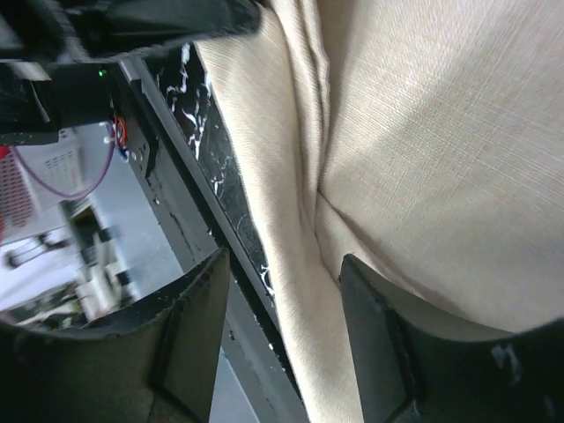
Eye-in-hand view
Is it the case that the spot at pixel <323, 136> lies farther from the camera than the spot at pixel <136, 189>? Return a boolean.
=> false
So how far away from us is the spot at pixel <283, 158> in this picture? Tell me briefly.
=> I'd estimate 16.1 cm.
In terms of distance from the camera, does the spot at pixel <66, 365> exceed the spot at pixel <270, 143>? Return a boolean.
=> false
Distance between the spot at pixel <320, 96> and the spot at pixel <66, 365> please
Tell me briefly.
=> I get 14.2 cm.
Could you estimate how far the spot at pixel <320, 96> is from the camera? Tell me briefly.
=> About 15.8 cm from the camera.
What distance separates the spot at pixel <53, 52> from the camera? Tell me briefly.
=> It's about 14.1 cm away.
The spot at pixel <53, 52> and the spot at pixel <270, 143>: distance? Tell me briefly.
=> ~9.8 cm
